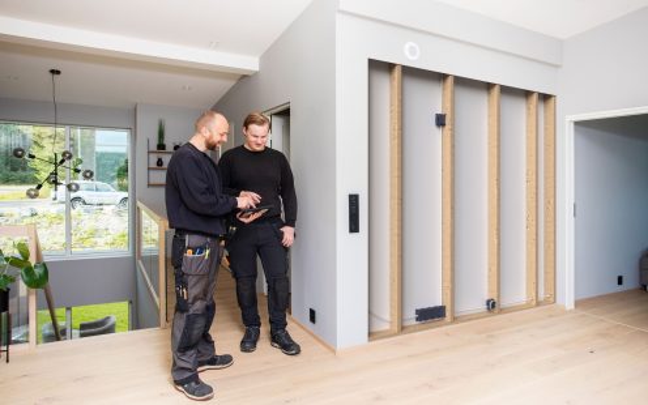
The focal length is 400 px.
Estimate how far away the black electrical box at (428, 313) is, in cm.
329.9
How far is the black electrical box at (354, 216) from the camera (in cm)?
281.8
